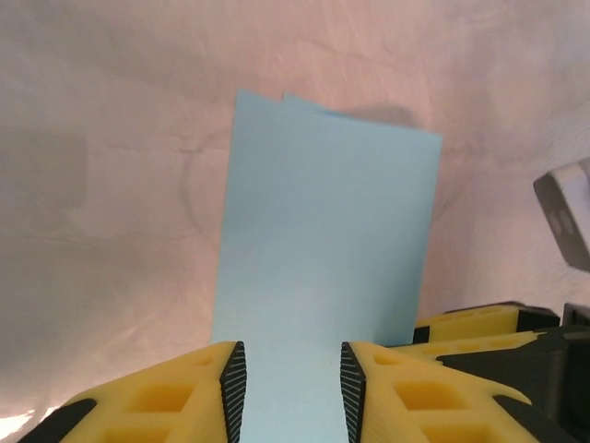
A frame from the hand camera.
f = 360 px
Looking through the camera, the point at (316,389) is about 6.2 inches away.
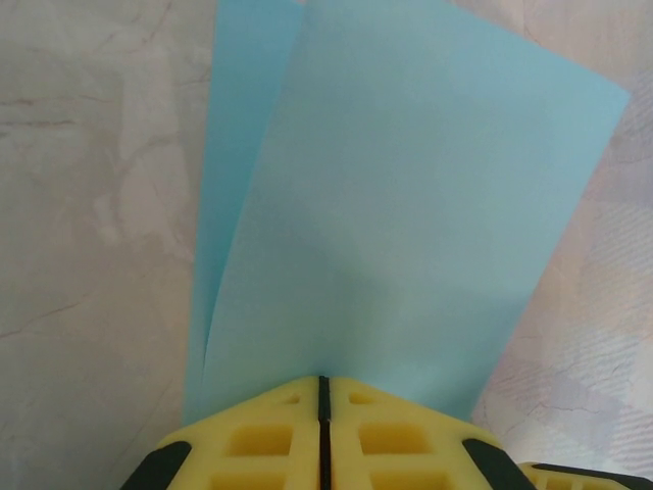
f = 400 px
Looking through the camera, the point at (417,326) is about 4.2 inches away.
